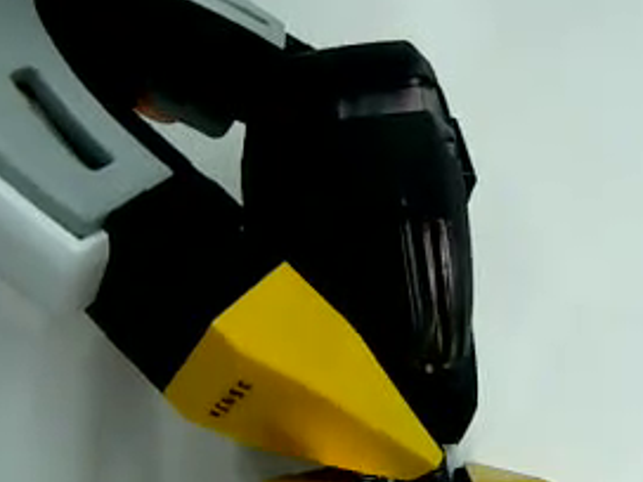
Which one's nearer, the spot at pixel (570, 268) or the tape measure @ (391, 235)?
Looks like the tape measure @ (391, 235).
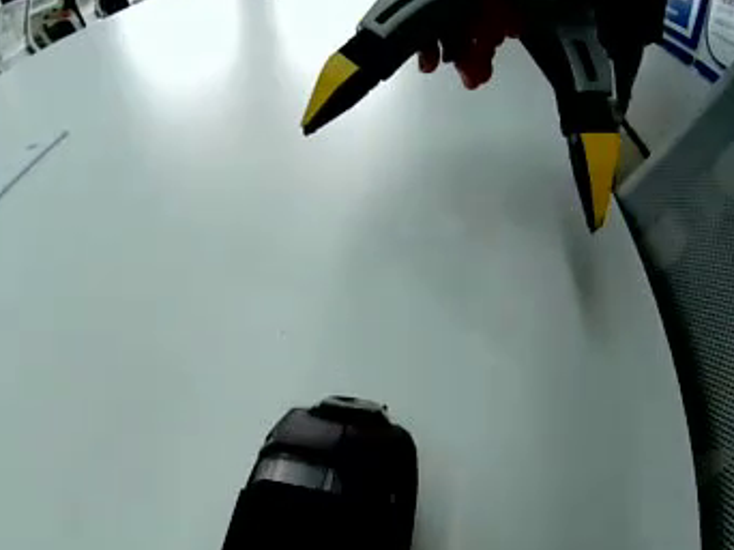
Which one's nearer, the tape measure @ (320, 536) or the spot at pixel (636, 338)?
Looks like the tape measure @ (320, 536).
